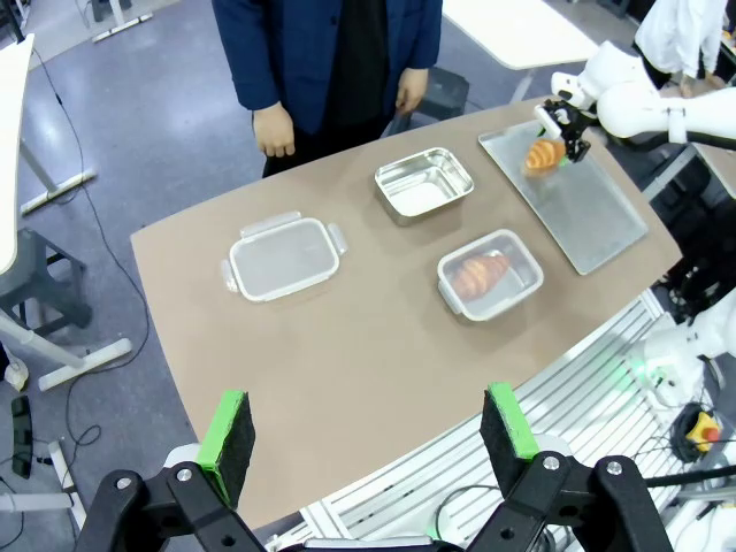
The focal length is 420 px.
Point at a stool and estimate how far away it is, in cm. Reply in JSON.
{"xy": [29, 281], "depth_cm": 115.1}
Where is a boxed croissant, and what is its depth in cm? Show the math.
Position in the image: (487, 276)
Endpoints: (469, 244), (507, 309)
Span in pixels = sqrt((507 - 469)^2 + (309 - 244)^2) = 75 px
Real span ≈ 13.9 cm
Distance from the camera = focal length * real span / span in pixels = 420 * 13.9 / 75 = 77.8 cm
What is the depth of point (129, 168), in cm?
185.5
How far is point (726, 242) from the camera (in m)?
1.545
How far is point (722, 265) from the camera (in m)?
1.561
